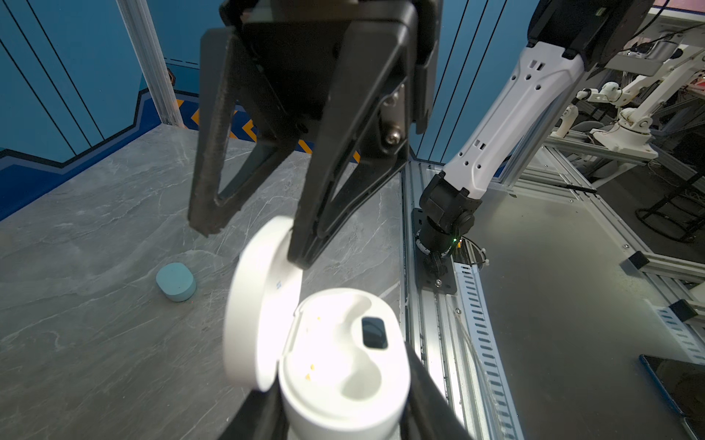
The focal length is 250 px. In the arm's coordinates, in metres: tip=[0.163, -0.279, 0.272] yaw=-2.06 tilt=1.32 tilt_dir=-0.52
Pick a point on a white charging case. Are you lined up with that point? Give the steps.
White charging case: pixel (343, 366)
Spot straight below the gripper: (345, 355)
Offset right in the image ≈ -0.003 m
Offset up in the image ≈ -0.011 m
Image right, in the arm's axes = (cos(yaw), sin(yaw)) = (cos(-2.06), sin(-2.06)) = (-0.470, -0.883)
Image up, in the arm's axes = (-sin(yaw), cos(yaw)) = (0.883, -0.470)
Move = offset right × image right + offset up × image up = -0.003 × (-0.470, -0.883) + (-0.011) × (0.883, -0.470) = (-0.008, 0.008) m
Target = tip + move = (0.163, -0.279) + (-0.008, 0.008) = (0.155, -0.271) m
Length of the move = √((-0.008)² + 0.008²) = 0.011 m
Lined up (within 0.02 m)? 0.011 < 0.02, so yes
